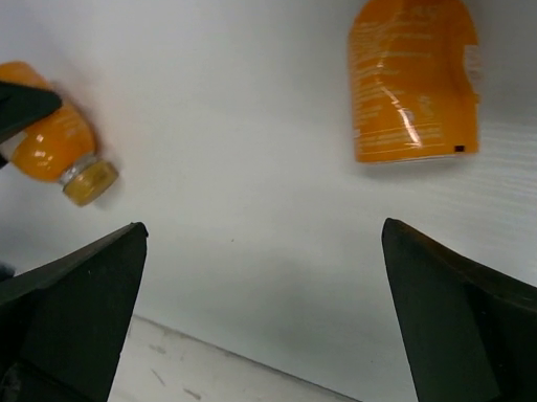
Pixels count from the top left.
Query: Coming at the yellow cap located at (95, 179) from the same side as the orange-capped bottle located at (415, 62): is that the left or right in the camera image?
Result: Right.
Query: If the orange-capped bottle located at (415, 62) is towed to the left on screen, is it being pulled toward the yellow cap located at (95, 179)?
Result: Yes.
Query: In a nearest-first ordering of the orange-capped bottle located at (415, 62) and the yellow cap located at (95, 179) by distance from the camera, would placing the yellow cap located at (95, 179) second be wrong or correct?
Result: Correct.
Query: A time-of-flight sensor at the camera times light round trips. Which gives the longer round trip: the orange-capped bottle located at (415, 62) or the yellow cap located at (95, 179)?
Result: The yellow cap.
